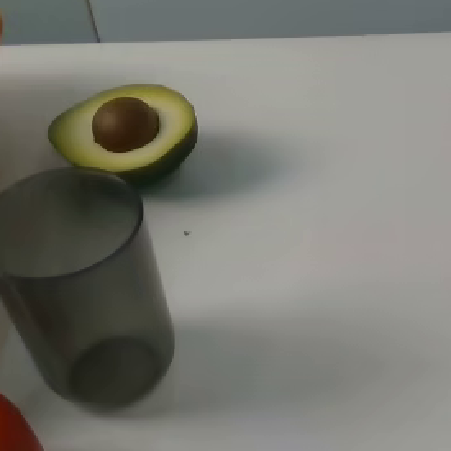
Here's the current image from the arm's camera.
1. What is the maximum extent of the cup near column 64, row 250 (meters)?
0.111
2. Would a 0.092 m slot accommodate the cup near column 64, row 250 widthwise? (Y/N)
Y
